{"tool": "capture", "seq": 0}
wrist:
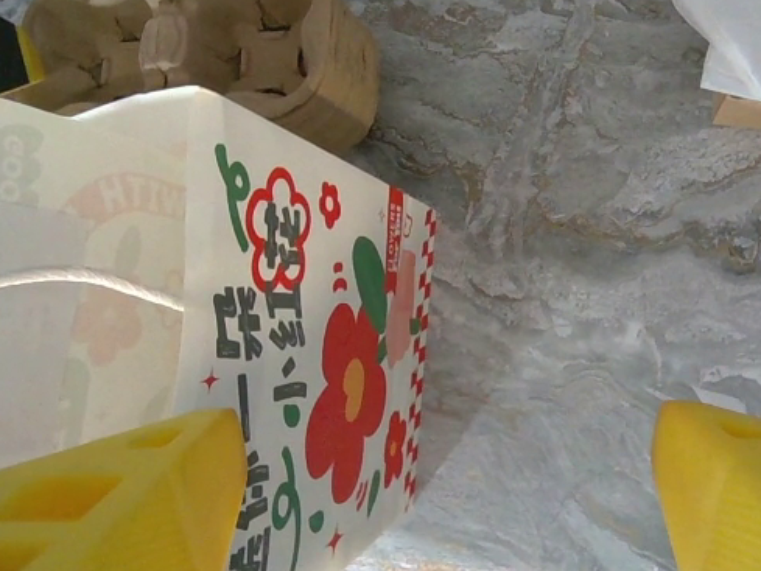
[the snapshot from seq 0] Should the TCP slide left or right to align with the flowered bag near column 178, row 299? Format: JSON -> {"result": "left"}
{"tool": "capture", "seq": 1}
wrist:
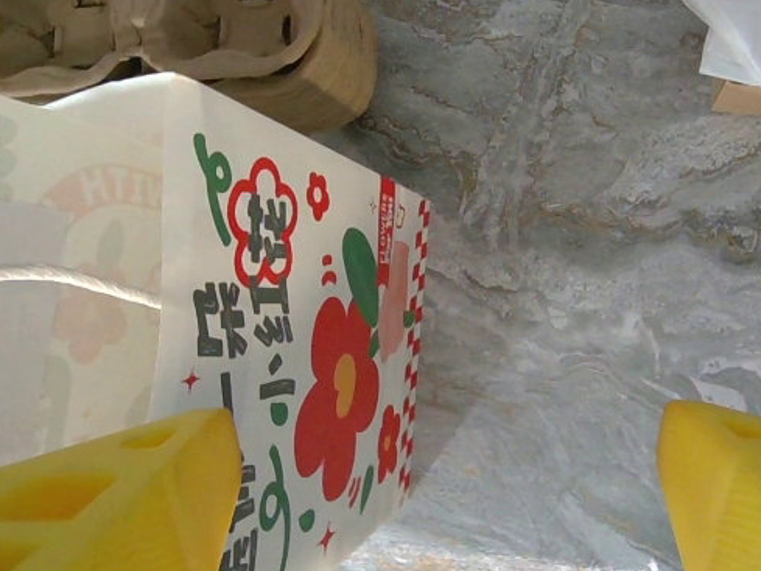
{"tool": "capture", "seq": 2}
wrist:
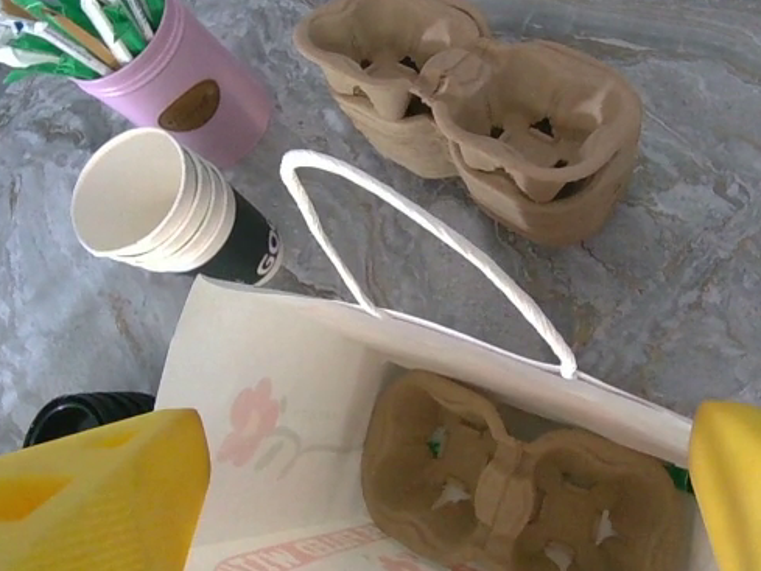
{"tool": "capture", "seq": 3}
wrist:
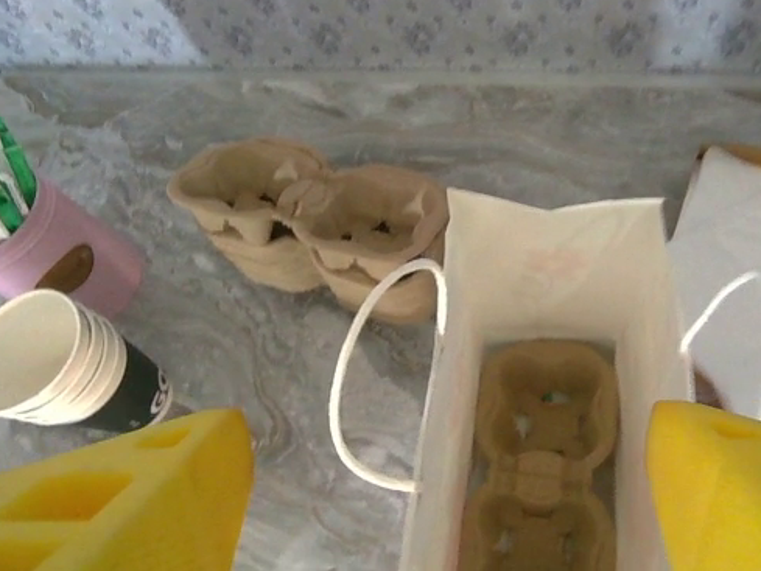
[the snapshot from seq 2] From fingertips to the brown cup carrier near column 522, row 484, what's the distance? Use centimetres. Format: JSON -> {"result_cm": 28.9}
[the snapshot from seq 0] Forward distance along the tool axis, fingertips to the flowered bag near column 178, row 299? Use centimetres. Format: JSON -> {"result_cm": 8.9}
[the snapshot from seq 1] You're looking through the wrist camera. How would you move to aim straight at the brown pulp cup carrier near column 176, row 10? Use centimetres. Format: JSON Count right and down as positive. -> {"right_cm": -15.9, "down_cm": -2.3}
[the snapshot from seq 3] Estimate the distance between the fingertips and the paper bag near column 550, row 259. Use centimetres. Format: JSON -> {"result_cm": 26.2}
